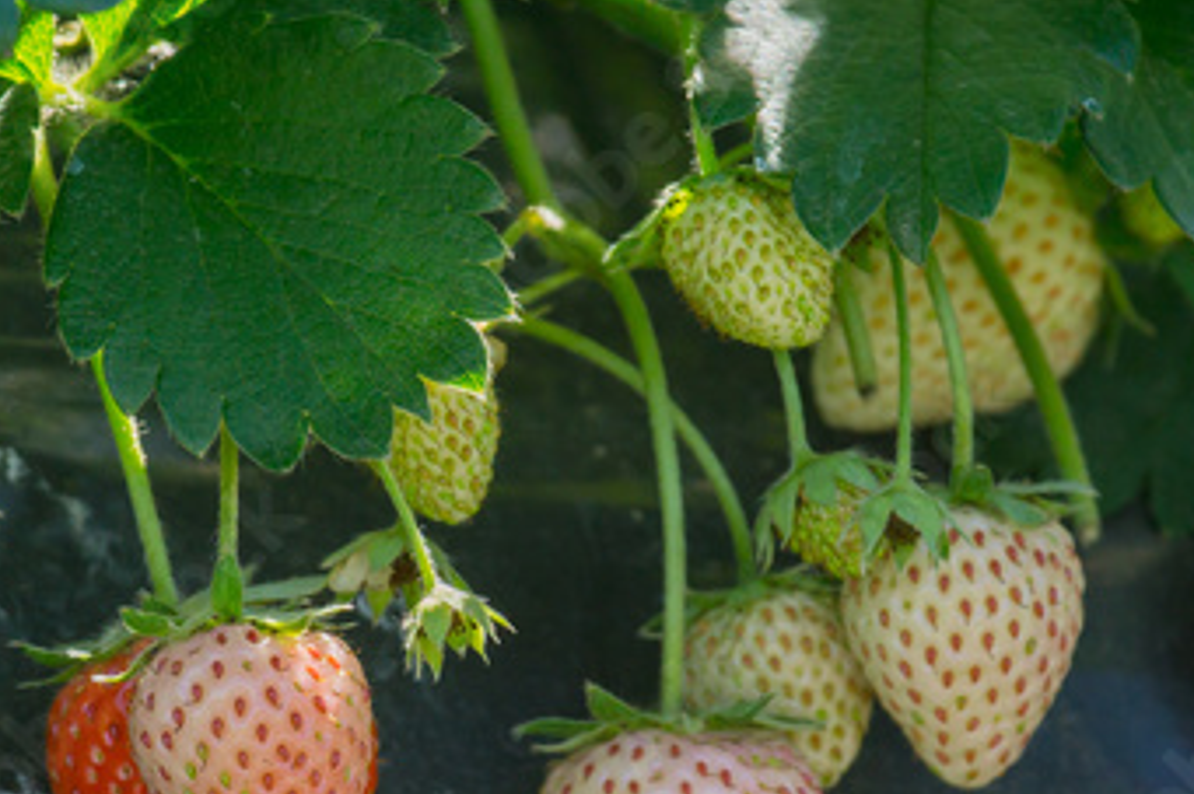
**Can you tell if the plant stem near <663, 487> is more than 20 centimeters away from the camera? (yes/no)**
Yes.

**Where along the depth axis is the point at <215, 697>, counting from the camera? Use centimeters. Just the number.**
33.8

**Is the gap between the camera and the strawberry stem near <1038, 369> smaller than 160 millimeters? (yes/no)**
No.

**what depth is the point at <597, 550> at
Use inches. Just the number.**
15.3

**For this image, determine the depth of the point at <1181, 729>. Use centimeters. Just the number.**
39.7

